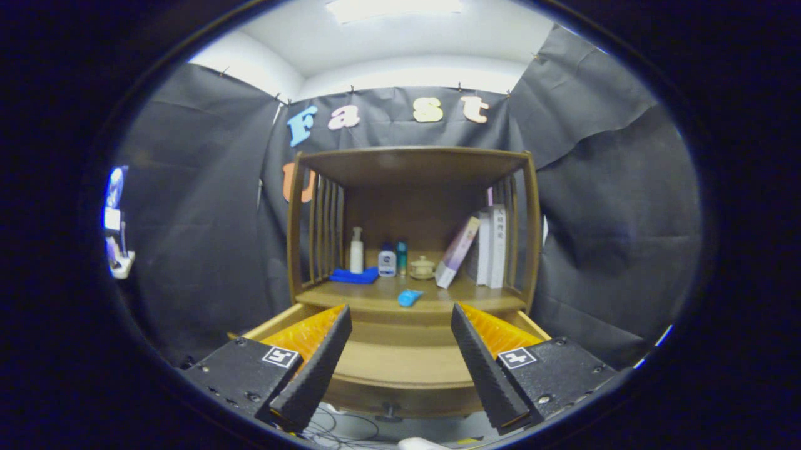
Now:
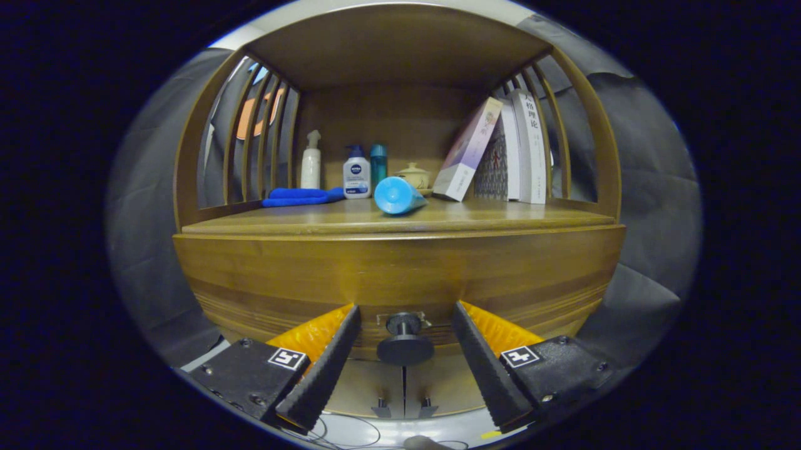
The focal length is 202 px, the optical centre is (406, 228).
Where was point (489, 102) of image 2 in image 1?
[471, 221]
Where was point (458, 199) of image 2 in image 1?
[445, 288]
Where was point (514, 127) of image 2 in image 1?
[488, 237]
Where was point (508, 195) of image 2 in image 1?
[478, 282]
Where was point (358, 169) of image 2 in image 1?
[388, 259]
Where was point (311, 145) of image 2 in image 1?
[356, 237]
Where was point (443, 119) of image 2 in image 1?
[446, 219]
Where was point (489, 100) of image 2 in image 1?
[471, 219]
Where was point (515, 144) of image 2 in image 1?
[486, 249]
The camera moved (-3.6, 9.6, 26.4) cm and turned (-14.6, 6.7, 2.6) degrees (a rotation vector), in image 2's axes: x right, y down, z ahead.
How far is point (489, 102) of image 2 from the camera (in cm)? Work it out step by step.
In image 1: (471, 221)
Lens distortion: too large to triangulate
Depth by eye ≈ 27.1 cm
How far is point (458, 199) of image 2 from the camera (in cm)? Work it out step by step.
In image 1: (445, 288)
Lens distortion: too large to triangulate
Depth by eye ≈ 30.4 cm
